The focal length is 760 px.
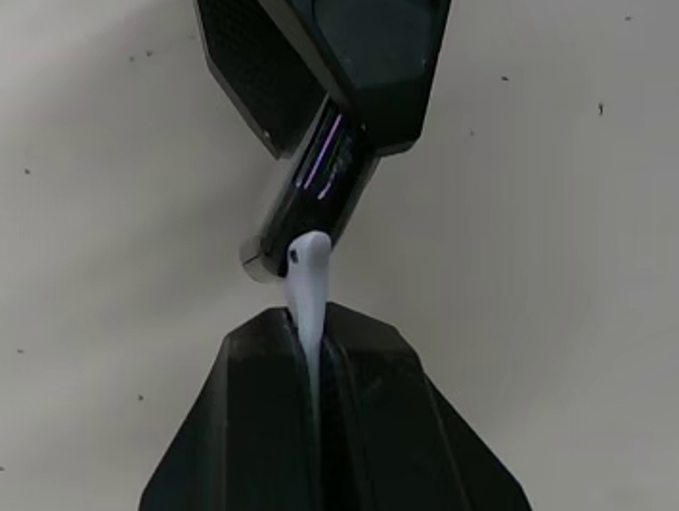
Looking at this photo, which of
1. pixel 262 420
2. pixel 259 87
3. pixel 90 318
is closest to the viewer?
pixel 262 420

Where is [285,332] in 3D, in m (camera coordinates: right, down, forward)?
(-0.006, 0.009, 0.086)

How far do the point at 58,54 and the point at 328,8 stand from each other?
0.147 meters

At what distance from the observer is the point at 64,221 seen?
0.603ft

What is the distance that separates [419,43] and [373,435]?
44 mm

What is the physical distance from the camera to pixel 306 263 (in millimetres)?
91

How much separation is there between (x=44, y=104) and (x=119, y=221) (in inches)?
1.82

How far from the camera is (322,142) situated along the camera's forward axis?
0.094 metres

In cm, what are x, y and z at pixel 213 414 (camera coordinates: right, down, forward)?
(-1.2, 1.5, 7.2)

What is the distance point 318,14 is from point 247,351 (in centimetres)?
3.7

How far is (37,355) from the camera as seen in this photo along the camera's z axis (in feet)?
0.565

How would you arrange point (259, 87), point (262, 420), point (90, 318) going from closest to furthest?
point (262, 420), point (259, 87), point (90, 318)

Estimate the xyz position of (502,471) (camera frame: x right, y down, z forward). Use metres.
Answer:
(0.015, 0.020, 0.072)

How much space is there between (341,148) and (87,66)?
5.21 inches

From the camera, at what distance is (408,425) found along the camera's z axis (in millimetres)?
71

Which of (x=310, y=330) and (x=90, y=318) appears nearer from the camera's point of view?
(x=310, y=330)

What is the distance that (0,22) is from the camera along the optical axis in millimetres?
213

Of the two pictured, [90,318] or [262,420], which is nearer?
[262,420]

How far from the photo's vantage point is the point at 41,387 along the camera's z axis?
0.169 meters

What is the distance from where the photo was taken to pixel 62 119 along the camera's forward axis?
0.195 m

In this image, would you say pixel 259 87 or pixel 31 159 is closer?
pixel 259 87

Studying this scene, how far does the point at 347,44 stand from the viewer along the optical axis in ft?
0.273
